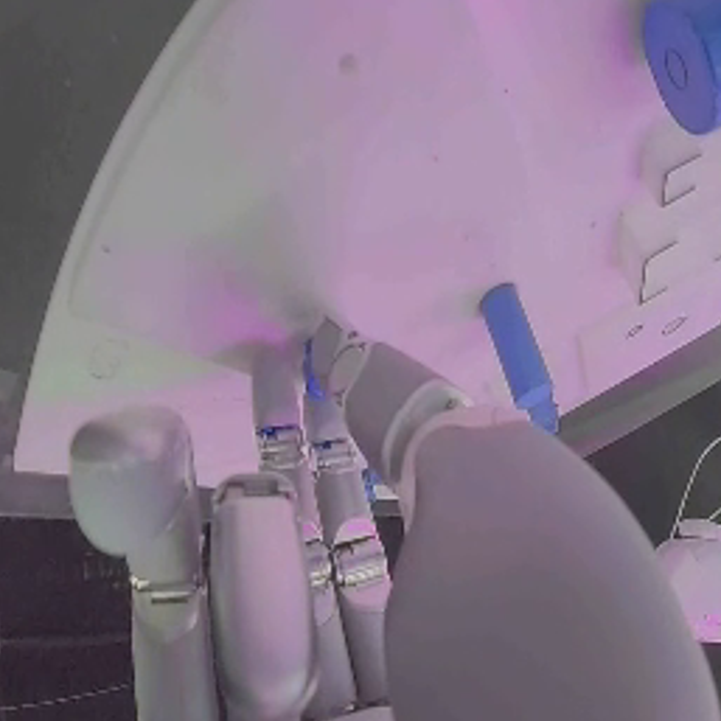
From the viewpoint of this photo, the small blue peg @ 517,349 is thirteen centimetres away.
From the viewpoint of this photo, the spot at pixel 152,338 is thirteen centimetres away.
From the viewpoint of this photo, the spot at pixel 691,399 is fifty-nine centimetres away.
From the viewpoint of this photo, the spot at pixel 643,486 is sixty-one centimetres away.
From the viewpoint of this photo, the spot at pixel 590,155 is twelve centimetres away.
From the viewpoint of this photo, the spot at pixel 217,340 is fourteen centimetres away.
